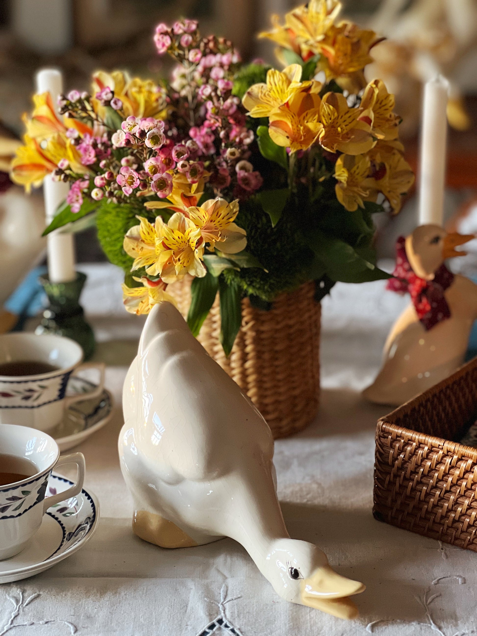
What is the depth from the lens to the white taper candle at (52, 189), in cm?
86.4
